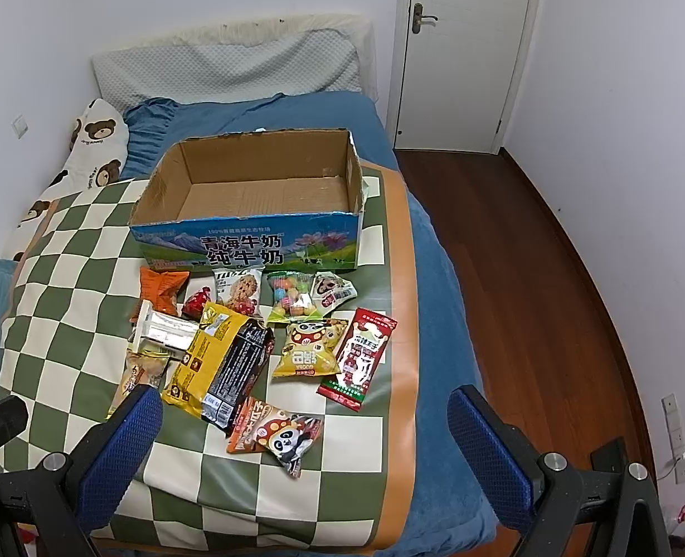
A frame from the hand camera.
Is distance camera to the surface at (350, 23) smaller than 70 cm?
Nope
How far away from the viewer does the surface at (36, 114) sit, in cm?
Roughly 92.1 cm
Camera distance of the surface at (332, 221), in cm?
Roughly 44.2 cm
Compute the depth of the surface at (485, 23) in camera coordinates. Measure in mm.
Roughly 1475 mm
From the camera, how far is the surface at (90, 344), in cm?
Roughly 44.6 cm
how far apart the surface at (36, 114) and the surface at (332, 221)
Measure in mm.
Roughly 1537 mm
